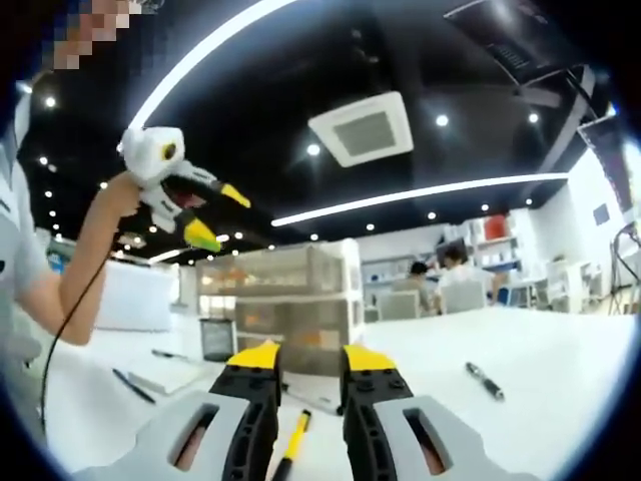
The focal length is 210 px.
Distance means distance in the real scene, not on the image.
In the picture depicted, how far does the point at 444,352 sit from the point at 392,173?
319.8 cm

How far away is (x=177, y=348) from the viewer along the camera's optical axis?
455 mm

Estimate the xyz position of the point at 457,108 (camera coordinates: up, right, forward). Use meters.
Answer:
(1.654, 1.695, 1.679)

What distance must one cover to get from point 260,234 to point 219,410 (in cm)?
526.5

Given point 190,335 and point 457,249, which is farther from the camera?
point 457,249

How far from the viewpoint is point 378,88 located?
162.7cm

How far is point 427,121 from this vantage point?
1.978 m

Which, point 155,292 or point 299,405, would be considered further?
point 155,292

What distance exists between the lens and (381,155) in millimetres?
2317

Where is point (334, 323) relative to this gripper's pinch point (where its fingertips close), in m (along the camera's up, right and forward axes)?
(-0.064, 0.020, 0.196)

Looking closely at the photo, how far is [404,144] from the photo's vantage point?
2.086 meters

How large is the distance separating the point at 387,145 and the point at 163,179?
241.7 centimetres

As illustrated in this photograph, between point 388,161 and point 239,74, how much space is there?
227.7cm

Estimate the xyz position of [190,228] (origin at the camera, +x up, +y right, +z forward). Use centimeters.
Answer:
(2.2, -14.4, 21.8)

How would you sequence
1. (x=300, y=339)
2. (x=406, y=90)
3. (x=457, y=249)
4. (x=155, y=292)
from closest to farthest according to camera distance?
(x=300, y=339)
(x=155, y=292)
(x=406, y=90)
(x=457, y=249)

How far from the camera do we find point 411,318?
191.0cm

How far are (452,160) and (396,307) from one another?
243.5 cm

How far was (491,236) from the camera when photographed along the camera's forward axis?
3732 millimetres

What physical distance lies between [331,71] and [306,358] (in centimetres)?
216.3

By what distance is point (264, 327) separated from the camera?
36.1 centimetres

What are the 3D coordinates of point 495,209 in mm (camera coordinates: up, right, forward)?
(944, 4464, 3765)

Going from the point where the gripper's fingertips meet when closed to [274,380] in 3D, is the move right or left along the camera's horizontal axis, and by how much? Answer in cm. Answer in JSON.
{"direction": "left", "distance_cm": 2.7}

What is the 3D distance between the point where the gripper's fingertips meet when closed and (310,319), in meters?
0.219

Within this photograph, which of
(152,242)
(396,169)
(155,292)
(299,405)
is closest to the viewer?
(299,405)

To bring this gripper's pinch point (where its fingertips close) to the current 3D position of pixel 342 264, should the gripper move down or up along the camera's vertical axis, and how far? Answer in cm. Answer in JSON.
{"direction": "up", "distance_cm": 2.9}

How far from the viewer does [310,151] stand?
95.55 inches
